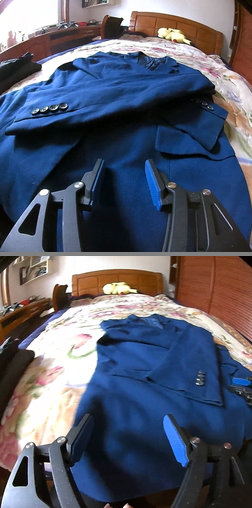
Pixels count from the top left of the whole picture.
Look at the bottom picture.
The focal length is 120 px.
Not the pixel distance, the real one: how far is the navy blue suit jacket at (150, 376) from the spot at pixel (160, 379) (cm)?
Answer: 1.6 cm
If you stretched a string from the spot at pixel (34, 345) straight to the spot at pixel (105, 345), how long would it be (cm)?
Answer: 37.0 cm
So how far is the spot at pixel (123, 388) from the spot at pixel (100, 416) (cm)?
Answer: 5.3 cm
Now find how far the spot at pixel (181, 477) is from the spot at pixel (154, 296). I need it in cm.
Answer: 212.4 cm
